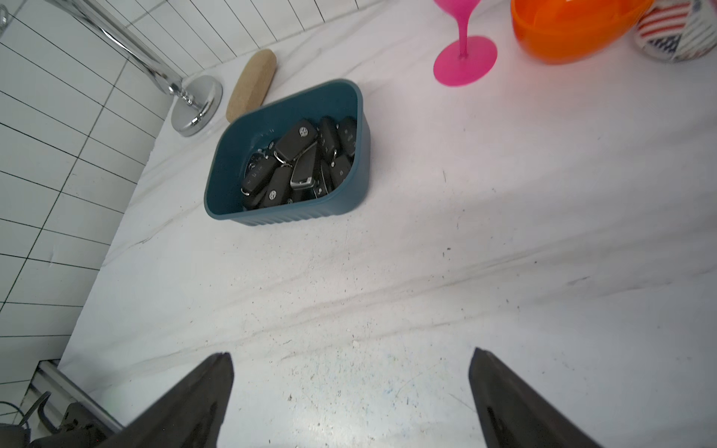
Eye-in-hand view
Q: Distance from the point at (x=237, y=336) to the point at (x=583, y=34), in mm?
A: 478 mm
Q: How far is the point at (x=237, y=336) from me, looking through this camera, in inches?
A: 13.3 in
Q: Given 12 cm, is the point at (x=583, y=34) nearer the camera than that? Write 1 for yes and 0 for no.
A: 0
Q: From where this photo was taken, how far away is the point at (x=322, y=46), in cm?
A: 48.6 cm
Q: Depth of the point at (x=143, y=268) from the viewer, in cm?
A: 48.5 cm
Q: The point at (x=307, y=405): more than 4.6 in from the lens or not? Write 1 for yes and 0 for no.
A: 1
